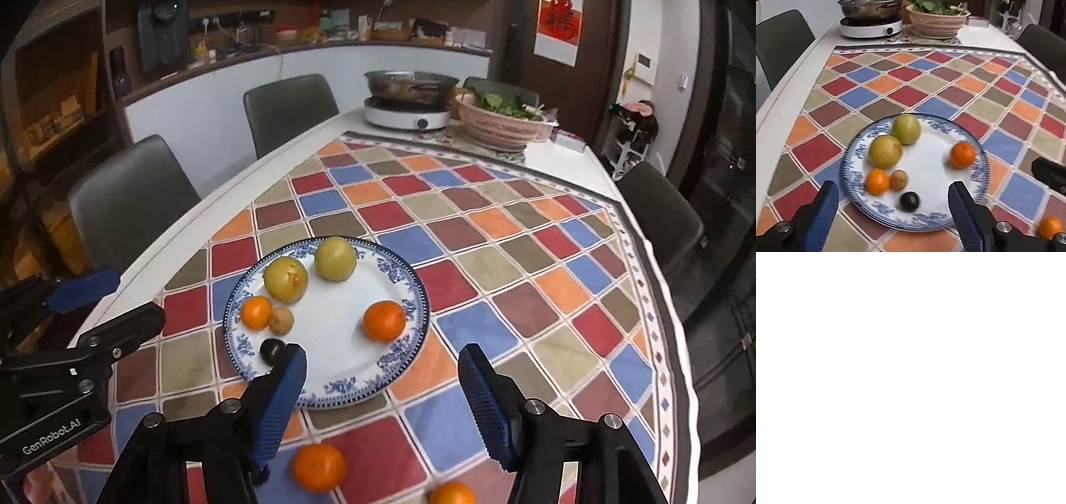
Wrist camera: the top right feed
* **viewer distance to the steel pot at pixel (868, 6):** 66.1 cm
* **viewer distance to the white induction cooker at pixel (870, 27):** 69.2 cm
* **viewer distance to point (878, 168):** 29.5 cm
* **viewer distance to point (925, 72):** 54.9 cm
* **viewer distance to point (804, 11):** 149.6 cm
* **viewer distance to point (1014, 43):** 85.1 cm
